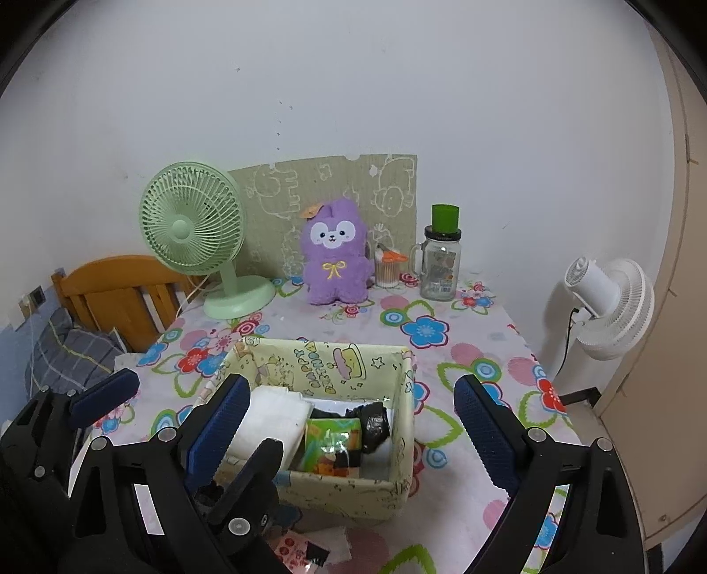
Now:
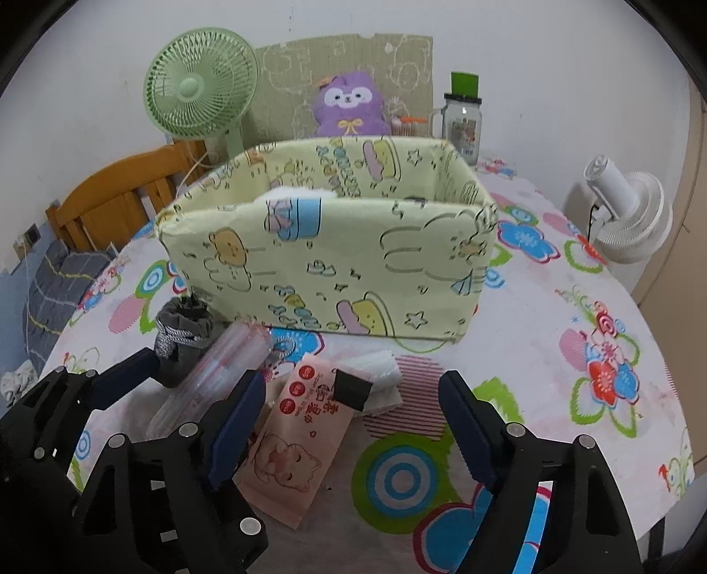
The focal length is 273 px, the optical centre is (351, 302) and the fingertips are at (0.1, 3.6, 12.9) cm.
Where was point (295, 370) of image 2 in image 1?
[282, 539]
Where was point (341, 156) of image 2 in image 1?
[315, 359]
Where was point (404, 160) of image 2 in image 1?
[369, 365]
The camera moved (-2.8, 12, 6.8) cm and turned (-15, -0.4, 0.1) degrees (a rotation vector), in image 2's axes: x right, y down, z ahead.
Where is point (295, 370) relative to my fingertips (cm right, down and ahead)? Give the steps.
Match in image 1: (282, 539)
Lens distortion: too large to triangulate
Depth ≈ 14.1 cm
Right of the camera ≈ -3.0 cm
Down from the camera ≈ 3.7 cm
Offset = (right, down, depth) - fingertips = (-3.0, 3.7, 14.1) - (0.1, 3.6, 12.9) = (-3.1, 0.1, 1.2) cm
Between the fingers? maybe
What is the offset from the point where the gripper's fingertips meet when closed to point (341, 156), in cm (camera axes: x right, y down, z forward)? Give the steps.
Match in image 1: (315, 359)
Lens distortion: too large to triangulate
Depth ≈ 22.6 cm
Right of the camera ≈ -1.0 cm
Down from the camera ≈ -13.4 cm
Offset = (right, down, depth) - fingertips = (-1.0, -13.4, 22.6) - (0.1, 3.6, 12.9) = (-1.1, -17.0, 9.7) cm
Between the fingers? no
